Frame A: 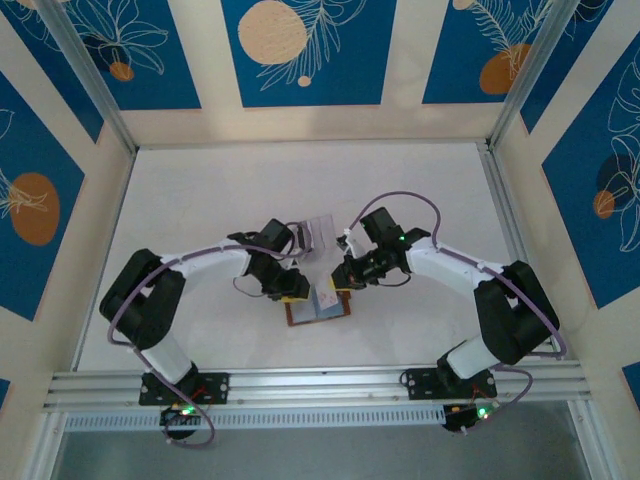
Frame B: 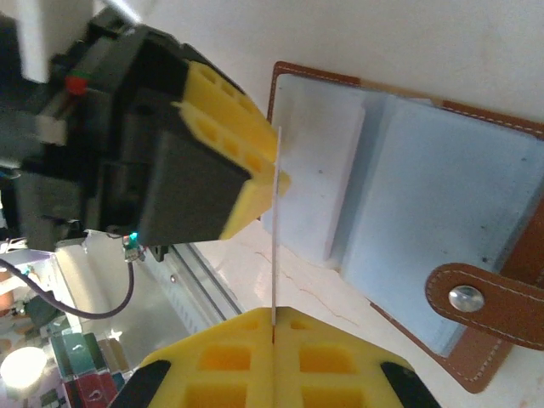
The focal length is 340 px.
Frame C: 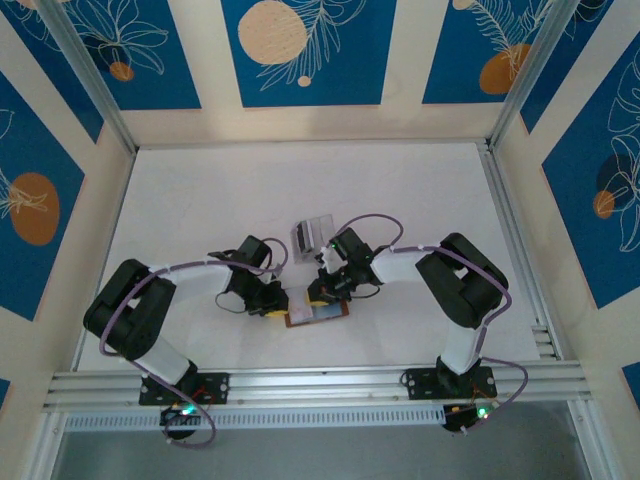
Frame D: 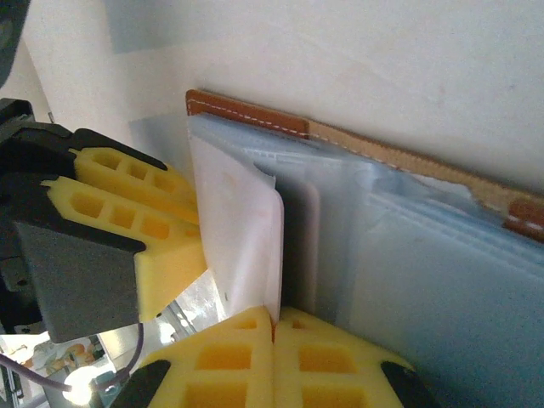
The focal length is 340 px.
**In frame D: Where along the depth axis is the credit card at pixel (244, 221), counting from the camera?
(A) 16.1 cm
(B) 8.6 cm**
(B)

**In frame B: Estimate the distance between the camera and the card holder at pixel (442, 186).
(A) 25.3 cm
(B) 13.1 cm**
(B)

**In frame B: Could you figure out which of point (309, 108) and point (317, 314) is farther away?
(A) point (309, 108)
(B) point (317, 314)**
(B)

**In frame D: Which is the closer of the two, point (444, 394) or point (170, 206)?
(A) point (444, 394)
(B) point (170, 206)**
(A)

